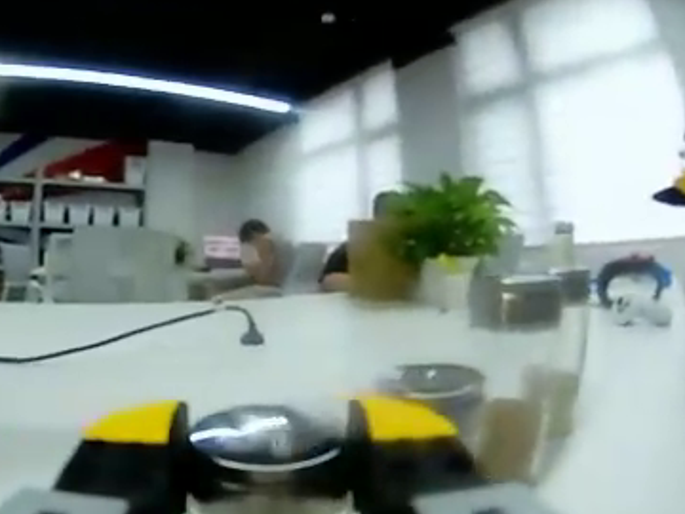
Guess how far the spot at (134, 282) is from the lens.
A: 27 cm B: 47 cm C: 80 cm D: 137 cm
Answer: D: 137 cm
Estimate the camera's range to the spot at (301, 113).
A: 463 cm B: 325 cm C: 228 cm
Answer: A: 463 cm
the spot at (40, 92) or the spot at (596, 252) nearer to camera
A: the spot at (40, 92) B: the spot at (596, 252)
Answer: B: the spot at (596, 252)
